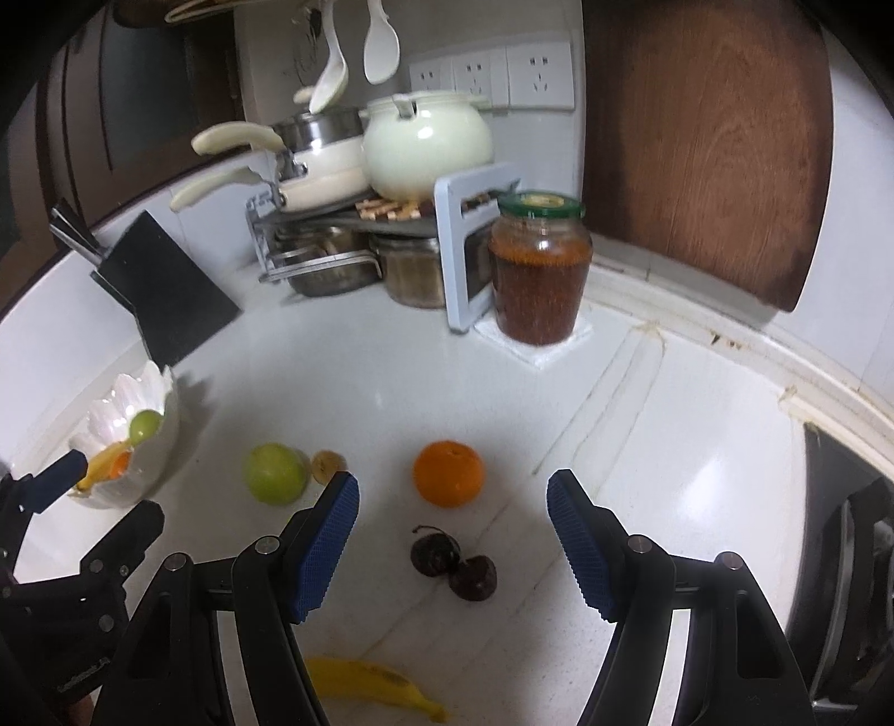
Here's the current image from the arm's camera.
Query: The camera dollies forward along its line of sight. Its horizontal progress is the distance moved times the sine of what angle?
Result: roughly 50 degrees
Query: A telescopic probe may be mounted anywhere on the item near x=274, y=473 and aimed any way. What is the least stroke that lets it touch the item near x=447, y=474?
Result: roughly 8 cm
